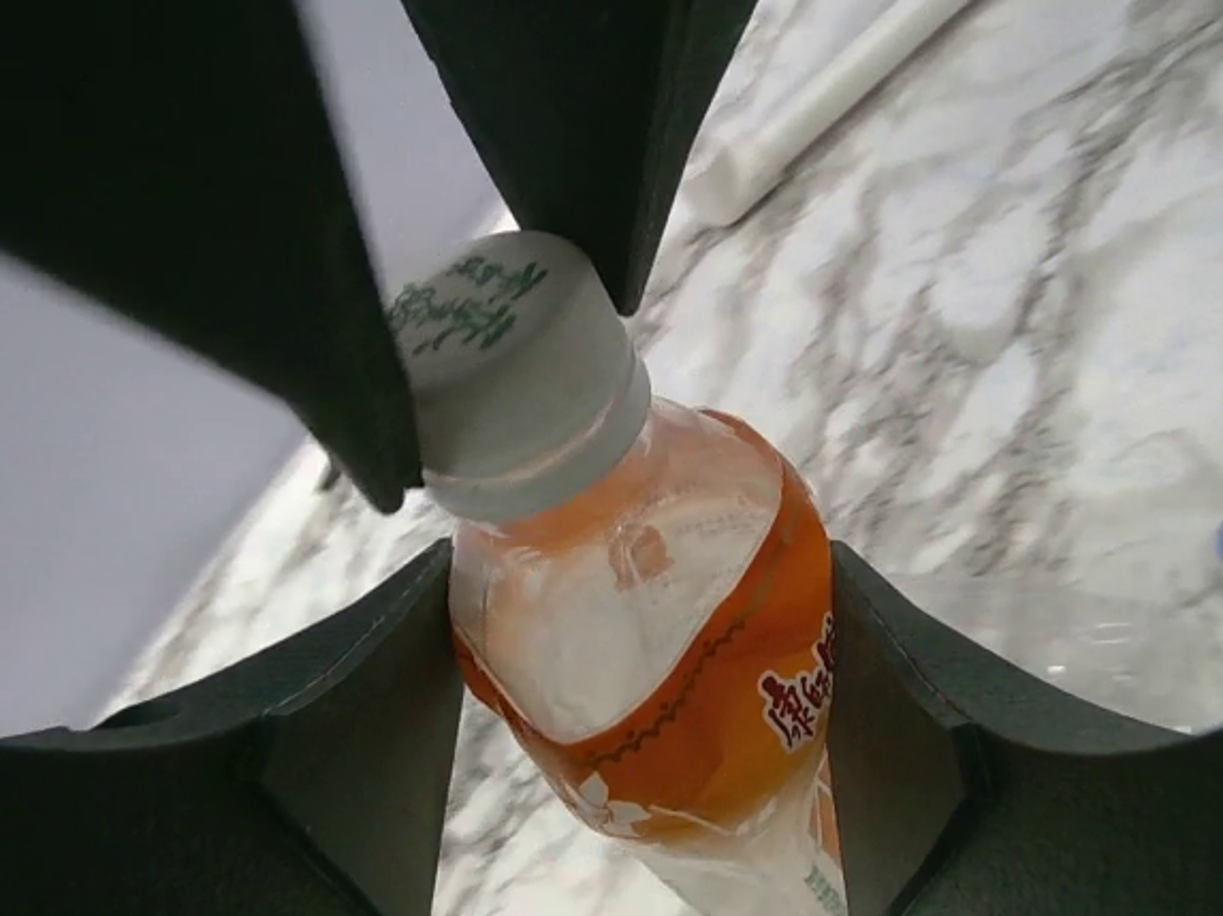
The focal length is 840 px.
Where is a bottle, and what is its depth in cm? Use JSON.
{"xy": [641, 598], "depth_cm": 10.8}
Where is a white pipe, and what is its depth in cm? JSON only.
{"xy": [745, 167], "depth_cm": 44.4}
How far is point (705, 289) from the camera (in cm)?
46.1
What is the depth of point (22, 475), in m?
0.53
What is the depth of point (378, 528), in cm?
52.7
